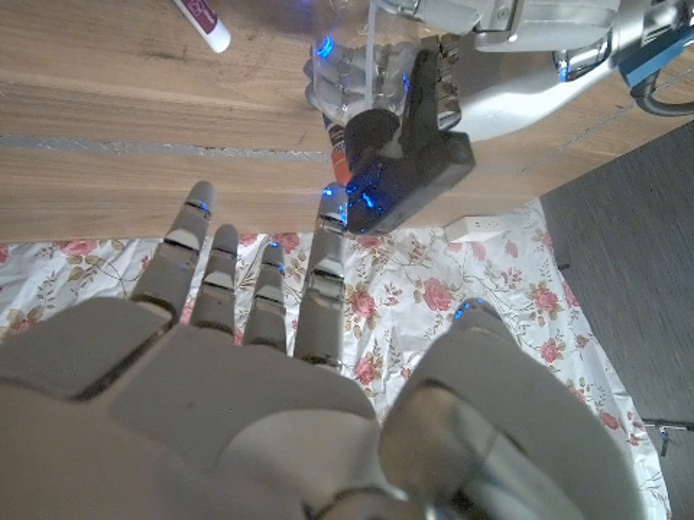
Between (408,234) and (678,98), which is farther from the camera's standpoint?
(408,234)

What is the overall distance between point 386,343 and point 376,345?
0.024 meters

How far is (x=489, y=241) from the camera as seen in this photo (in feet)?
3.304

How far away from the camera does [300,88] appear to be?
0.333 metres

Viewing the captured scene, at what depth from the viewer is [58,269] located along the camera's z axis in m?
0.473

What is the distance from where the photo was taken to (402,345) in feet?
2.307

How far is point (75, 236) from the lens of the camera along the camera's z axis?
0.475 m

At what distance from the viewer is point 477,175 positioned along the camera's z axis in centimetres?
66.1

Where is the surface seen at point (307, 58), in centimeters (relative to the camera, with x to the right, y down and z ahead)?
(-3.8, -17.1, 30.1)

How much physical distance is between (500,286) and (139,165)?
930mm

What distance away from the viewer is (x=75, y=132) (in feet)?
0.973

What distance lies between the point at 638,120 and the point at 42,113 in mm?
837

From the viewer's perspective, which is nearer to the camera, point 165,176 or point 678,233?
point 165,176

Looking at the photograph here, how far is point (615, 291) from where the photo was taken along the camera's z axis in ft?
5.875

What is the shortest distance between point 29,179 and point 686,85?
0.895 m

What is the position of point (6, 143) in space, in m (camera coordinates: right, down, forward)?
(-0.335, -0.106, 0.283)

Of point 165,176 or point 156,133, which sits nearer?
point 156,133

